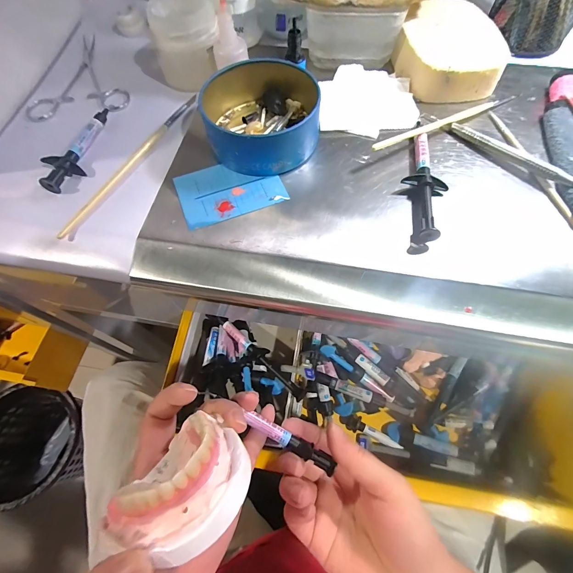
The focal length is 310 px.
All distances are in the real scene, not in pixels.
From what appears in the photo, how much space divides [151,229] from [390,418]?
315 mm

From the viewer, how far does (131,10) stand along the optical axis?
0.34 m

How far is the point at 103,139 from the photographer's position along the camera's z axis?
0.29 m

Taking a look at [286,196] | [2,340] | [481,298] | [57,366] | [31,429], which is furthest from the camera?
[31,429]

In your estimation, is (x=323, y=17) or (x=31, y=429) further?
(x=31, y=429)

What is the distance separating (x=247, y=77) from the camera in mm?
277

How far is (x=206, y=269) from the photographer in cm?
22.7

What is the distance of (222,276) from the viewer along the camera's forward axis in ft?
0.74

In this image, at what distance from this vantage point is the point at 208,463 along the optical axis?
152mm

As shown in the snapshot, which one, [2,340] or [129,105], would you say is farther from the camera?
[2,340]

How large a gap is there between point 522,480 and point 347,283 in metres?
0.29

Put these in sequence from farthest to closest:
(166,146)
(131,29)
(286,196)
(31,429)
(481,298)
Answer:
(31,429)
(131,29)
(166,146)
(286,196)
(481,298)

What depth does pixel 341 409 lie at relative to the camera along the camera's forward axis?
0.35m

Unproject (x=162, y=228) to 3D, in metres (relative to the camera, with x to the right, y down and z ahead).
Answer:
(-0.096, -0.045, 0.239)

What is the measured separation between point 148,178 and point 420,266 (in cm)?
22.8

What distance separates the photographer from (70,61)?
32.8 cm

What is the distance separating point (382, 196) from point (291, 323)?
19.6 centimetres

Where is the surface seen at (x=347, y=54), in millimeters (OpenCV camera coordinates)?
(61, -230, 307)

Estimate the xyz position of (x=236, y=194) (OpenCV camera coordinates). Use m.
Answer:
(-0.041, -0.074, 0.250)

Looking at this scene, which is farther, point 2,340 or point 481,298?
point 2,340

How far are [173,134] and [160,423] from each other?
0.24 metres

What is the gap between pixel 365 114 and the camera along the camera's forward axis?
28.6 cm

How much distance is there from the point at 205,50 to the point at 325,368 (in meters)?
0.34
